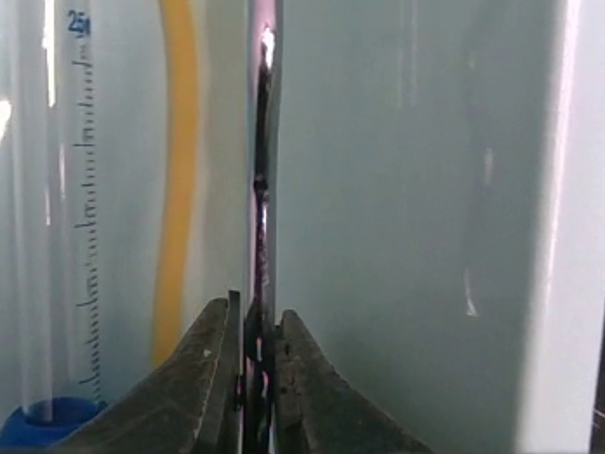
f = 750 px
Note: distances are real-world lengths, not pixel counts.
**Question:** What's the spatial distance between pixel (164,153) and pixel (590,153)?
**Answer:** 0.145 m

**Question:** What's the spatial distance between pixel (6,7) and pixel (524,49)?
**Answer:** 0.152 m

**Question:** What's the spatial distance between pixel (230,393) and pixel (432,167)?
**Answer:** 0.043 m

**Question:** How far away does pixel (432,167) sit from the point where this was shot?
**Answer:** 0.109 m

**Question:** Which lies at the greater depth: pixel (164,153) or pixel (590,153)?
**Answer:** Pixel (164,153)

